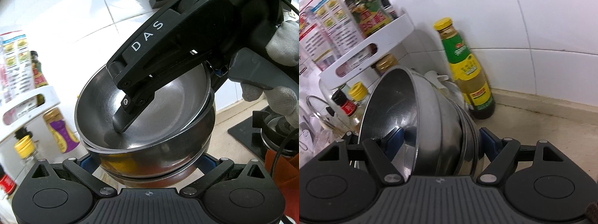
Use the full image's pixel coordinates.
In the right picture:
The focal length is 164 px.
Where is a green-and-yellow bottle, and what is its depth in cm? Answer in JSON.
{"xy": [465, 67], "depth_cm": 32.6}
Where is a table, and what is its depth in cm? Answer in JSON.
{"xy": [548, 126], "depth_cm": 30.6}
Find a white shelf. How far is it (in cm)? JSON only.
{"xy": [386, 43], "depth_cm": 25.3}
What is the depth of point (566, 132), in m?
0.27
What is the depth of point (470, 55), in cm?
32.6
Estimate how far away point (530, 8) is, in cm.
21.5
